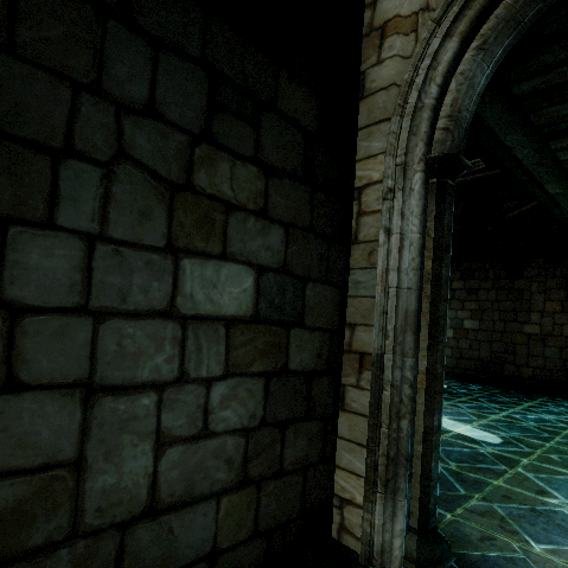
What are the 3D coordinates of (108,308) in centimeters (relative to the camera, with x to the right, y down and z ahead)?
(-87, 13, 194)

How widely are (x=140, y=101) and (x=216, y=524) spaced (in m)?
2.48

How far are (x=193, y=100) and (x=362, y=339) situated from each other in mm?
2053

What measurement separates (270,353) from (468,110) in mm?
2363

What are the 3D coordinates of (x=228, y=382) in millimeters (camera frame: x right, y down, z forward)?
(-347, 626, 2386)

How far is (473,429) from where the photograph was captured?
6.55 metres

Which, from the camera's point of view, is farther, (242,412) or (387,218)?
(387,218)

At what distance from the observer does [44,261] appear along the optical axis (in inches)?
69.4

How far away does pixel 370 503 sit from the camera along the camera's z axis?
2.71 m

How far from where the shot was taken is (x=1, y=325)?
165cm

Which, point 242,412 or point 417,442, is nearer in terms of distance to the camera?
point 242,412

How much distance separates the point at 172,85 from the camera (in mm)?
2203

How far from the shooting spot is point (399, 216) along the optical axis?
2.88m

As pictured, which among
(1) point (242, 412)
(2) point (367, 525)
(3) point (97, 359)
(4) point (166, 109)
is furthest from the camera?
(2) point (367, 525)

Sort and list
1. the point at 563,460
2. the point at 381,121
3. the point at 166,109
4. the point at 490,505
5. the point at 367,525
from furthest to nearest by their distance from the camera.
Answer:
the point at 563,460 > the point at 490,505 > the point at 381,121 > the point at 367,525 > the point at 166,109

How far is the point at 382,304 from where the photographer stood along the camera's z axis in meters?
2.84

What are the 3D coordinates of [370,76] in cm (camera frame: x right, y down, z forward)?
(75, -176, 329)

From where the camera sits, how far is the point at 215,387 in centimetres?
233

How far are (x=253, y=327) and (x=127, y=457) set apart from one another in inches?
40.4

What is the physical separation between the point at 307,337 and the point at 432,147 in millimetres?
1758

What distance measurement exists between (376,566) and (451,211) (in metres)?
2.73

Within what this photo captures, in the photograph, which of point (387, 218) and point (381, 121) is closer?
point (387, 218)

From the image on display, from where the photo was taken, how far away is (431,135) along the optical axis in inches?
115
